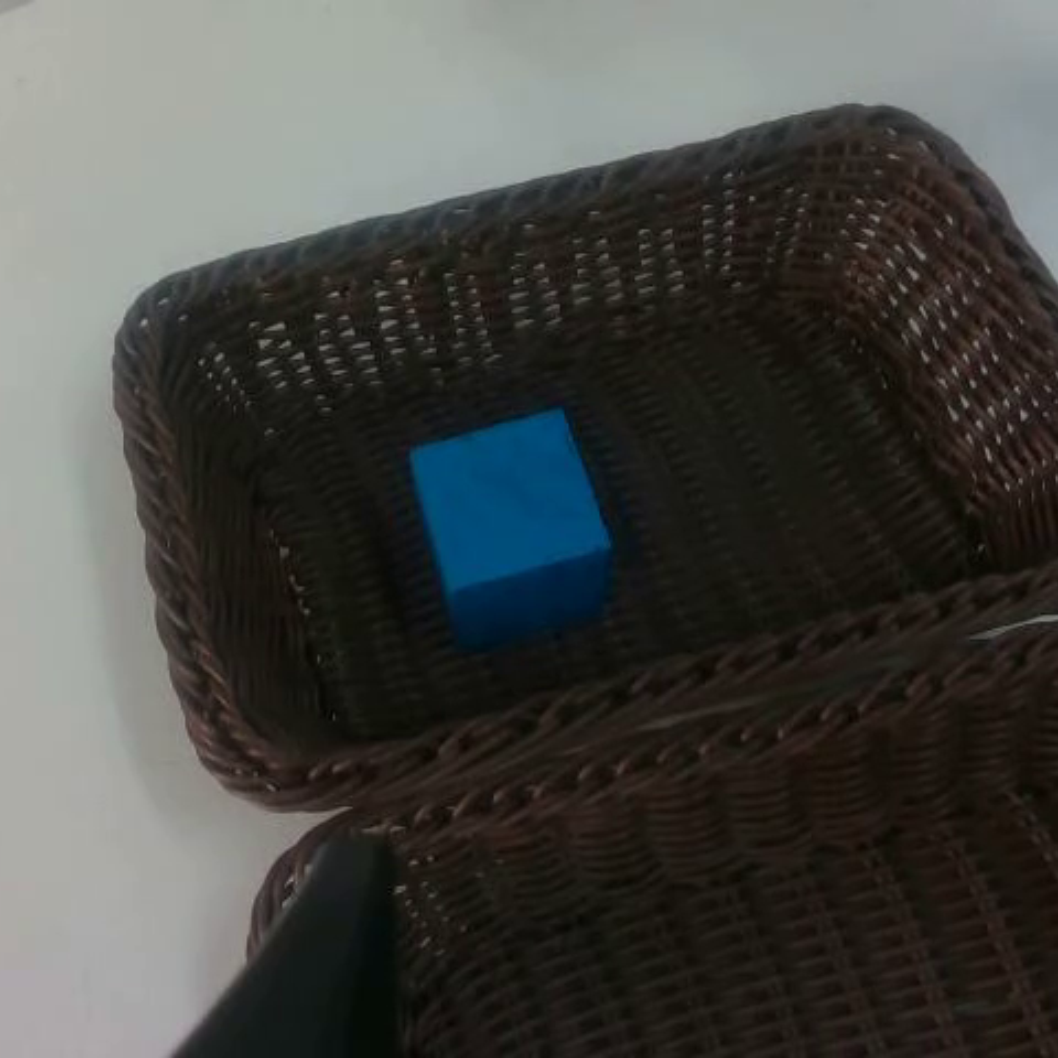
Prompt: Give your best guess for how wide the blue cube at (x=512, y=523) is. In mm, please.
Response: Roughly 51 mm

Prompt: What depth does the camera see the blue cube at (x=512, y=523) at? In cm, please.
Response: Roughly 39.6 cm

